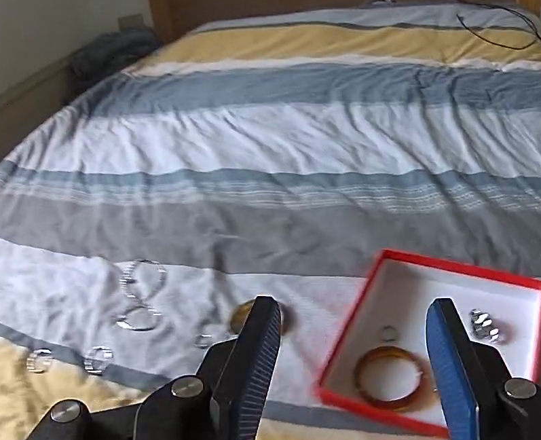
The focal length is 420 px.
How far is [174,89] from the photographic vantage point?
1.324 meters

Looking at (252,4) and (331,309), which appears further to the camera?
(252,4)

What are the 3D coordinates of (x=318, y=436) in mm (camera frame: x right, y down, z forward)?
(39, 212, 370)

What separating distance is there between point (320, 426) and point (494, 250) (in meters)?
0.321

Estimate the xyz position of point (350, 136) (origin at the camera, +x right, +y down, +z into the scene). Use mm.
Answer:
(164, -172, 846)

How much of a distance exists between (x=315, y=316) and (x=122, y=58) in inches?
72.49

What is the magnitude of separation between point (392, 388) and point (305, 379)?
0.300 ft

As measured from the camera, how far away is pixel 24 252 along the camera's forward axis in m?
0.704

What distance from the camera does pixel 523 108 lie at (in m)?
0.854

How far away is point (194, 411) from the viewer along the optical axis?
0.079m

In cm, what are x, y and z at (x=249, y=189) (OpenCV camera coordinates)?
(-3.7, -5.2, 73.6)

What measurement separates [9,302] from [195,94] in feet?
2.750

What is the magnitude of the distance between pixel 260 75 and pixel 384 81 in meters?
0.397

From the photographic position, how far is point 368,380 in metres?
0.406

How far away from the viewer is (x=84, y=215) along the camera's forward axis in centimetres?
78.0

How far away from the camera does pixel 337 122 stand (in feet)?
2.979

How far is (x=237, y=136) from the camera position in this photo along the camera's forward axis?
92.7cm

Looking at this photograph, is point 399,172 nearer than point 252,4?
Yes

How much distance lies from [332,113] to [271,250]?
1.561 feet

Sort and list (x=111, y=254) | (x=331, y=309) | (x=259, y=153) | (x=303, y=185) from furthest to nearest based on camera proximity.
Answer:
(x=259, y=153) > (x=303, y=185) > (x=111, y=254) > (x=331, y=309)

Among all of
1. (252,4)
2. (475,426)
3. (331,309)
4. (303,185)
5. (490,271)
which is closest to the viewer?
(475,426)

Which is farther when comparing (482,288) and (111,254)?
(111,254)

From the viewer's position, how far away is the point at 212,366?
94 mm
